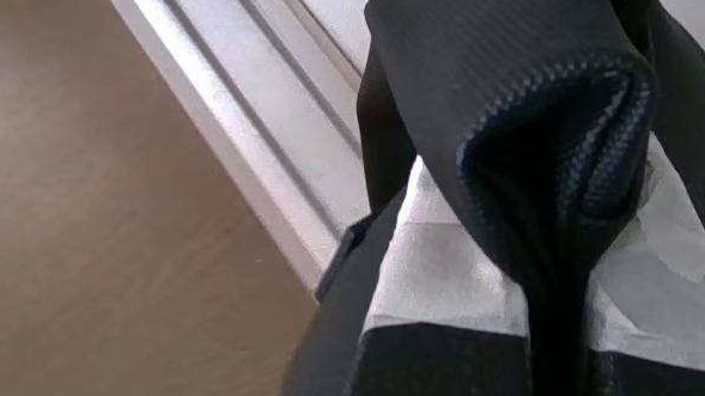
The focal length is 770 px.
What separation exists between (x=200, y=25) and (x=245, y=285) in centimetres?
18.3

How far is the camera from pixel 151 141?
2.024 feet

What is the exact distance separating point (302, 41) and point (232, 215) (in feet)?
0.49

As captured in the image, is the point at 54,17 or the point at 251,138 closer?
the point at 251,138

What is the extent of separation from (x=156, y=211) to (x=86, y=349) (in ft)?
0.34

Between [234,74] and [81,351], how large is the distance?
222mm

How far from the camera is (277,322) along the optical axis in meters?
0.56

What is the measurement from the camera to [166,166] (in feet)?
2.00

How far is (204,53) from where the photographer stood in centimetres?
51.0

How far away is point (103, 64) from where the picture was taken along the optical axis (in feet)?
2.12

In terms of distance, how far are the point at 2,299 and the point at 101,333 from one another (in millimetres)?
80

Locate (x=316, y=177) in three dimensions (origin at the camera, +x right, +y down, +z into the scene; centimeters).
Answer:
(-2.1, -1.4, 49.5)

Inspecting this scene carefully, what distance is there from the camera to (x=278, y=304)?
22.00 inches

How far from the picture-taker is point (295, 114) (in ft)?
1.64

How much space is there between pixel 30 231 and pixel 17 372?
10.0cm

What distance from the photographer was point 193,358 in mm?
557

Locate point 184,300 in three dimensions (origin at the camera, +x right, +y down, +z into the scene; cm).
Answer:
(-11.4, 7.0, 57.1)

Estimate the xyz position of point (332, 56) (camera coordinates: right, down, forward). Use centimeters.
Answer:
(-1.3, -9.4, 51.1)

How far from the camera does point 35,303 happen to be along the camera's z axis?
59.0 centimetres
